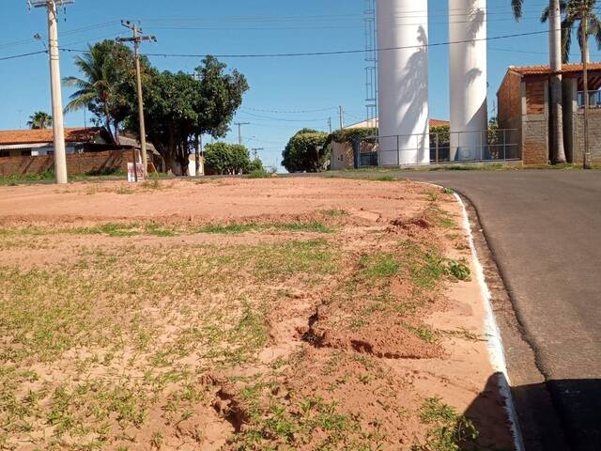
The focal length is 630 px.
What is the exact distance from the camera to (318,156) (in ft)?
219

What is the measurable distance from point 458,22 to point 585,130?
38.0 feet

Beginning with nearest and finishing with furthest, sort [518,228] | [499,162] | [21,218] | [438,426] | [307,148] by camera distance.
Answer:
[438,426]
[518,228]
[21,218]
[499,162]
[307,148]

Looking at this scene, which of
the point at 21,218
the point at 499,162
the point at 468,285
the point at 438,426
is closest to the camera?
the point at 438,426

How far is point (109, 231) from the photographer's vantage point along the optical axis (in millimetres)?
11328

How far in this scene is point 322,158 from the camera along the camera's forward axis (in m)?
67.8

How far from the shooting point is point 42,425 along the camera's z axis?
153 inches

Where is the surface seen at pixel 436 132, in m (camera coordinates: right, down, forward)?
(8.97, -6.11, 41.38)

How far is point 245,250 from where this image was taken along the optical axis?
8734 millimetres

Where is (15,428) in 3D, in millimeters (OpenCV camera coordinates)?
(-1744, 1244, 3830)

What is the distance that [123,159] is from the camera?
1710 inches

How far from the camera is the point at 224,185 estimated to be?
70.7 ft

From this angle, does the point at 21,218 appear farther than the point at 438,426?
Yes

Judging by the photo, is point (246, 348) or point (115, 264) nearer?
point (246, 348)

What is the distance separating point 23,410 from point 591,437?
11.8ft

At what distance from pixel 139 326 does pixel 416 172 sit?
26.8m

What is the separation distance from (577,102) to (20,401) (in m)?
39.6

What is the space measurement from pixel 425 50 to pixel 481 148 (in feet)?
23.8

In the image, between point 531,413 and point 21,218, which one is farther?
point 21,218

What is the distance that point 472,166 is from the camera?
35781 millimetres

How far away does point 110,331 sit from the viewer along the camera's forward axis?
5441mm

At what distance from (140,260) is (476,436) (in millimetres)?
5408

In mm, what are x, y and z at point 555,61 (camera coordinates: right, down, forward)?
(14894, -9573, 36562)
